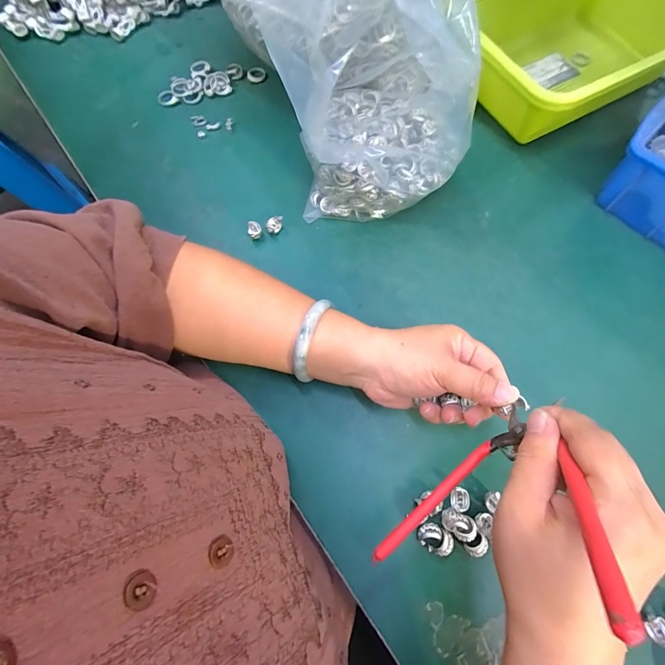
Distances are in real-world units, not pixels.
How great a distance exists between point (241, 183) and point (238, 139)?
0.07 m

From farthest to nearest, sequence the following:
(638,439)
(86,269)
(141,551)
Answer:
(638,439) → (86,269) → (141,551)

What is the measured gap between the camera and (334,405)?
30.7cm

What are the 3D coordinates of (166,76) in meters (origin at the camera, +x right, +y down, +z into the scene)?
(-0.201, -0.312, 0.451)

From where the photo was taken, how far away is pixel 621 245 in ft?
1.13

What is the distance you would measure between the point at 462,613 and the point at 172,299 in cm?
31.3

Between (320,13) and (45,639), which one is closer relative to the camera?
(45,639)

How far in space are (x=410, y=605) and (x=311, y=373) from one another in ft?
0.61

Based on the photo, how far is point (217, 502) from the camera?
0.19 metres

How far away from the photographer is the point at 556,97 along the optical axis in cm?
32.5

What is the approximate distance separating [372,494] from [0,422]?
9.12 inches

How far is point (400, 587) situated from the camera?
0.26m

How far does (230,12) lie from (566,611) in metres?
0.51

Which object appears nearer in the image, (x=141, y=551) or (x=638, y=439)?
(x=141, y=551)

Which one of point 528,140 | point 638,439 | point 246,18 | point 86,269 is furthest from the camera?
point 528,140

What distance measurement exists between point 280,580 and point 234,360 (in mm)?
166

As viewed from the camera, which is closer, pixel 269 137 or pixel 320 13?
pixel 320 13

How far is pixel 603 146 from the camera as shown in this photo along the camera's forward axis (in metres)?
0.40

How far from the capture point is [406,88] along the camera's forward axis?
0.37 metres

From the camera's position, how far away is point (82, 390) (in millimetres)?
170

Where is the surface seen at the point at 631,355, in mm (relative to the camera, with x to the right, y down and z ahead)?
(271, 22, 300)

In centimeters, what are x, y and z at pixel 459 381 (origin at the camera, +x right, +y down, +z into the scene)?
(8.7, 3.4, 23.2)

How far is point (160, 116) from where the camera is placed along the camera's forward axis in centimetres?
42.7
